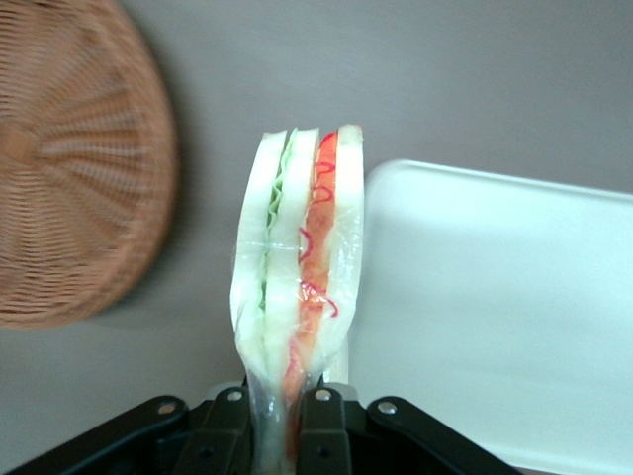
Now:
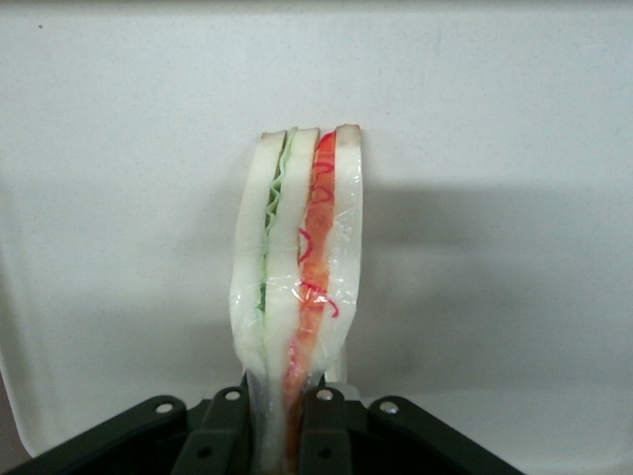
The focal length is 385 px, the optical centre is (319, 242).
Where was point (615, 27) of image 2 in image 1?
out of view
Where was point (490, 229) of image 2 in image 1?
out of view
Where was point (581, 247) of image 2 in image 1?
out of view
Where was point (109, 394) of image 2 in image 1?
[381, 386]
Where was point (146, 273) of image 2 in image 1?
[436, 317]
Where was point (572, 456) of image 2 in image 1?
out of view
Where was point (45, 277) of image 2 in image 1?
[371, 309]
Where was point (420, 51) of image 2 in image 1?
out of view
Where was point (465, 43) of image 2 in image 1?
out of view
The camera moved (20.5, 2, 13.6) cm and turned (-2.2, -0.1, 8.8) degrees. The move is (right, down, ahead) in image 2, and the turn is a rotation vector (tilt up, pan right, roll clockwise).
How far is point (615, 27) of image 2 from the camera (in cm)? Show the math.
In image 1: out of view, so can't triangulate
Estimated depth ~ 16.5 cm
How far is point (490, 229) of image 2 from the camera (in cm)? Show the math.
In image 1: out of view, so can't triangulate
Estimated depth ~ 19.2 cm
